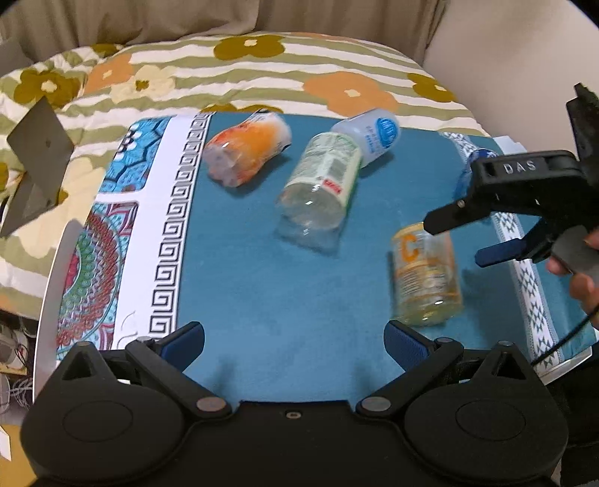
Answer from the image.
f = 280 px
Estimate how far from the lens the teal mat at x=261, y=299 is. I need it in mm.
It's about 242 millimetres away.

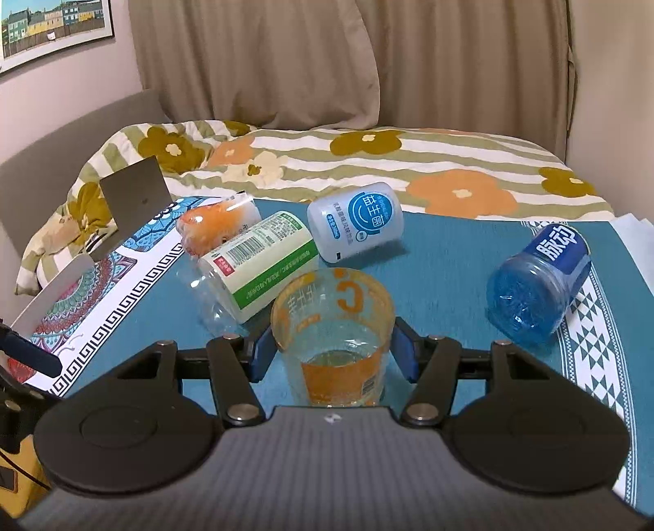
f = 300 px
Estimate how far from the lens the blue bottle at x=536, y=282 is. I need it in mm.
It's about 164 millimetres away.

